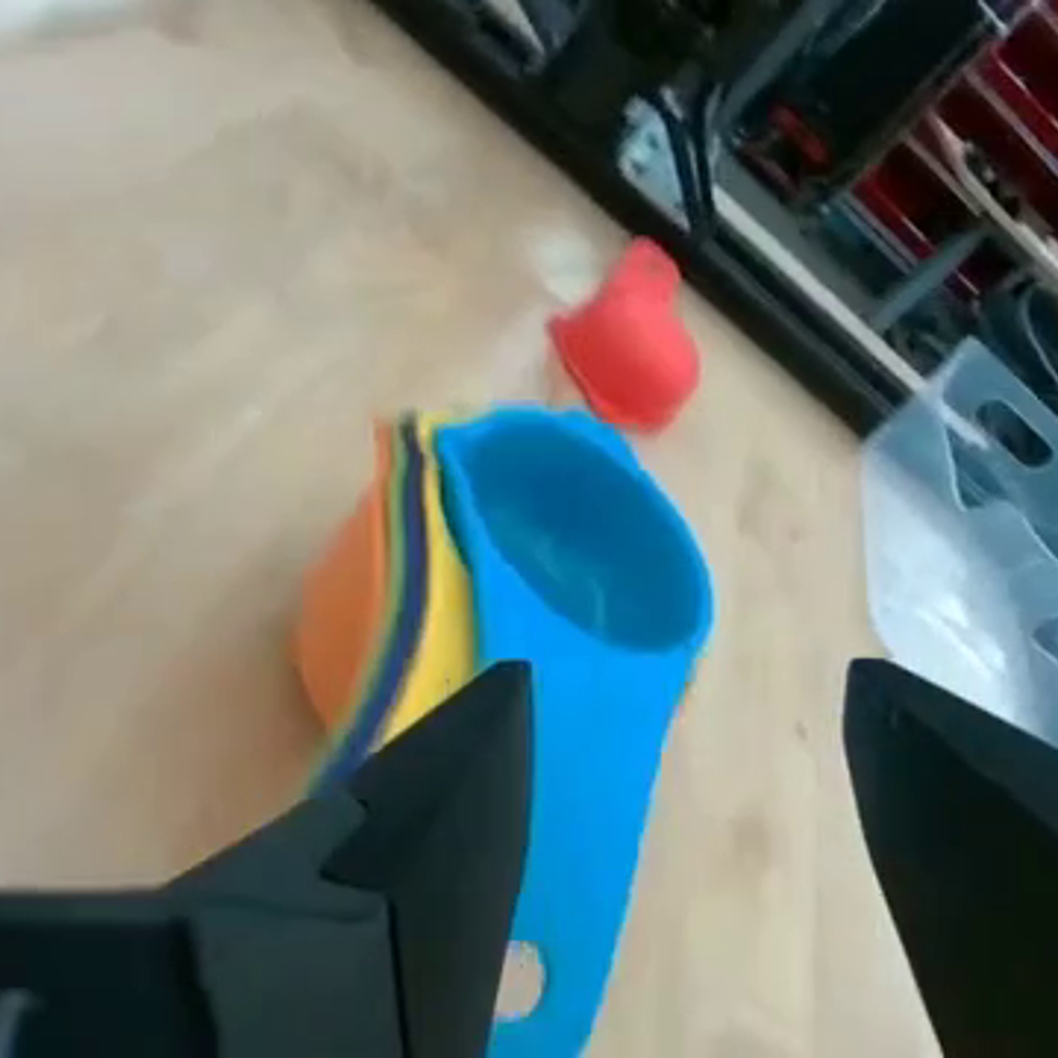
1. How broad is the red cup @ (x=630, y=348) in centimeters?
Approximately 5.6 centimetres
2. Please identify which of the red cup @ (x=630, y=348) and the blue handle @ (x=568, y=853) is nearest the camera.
The blue handle
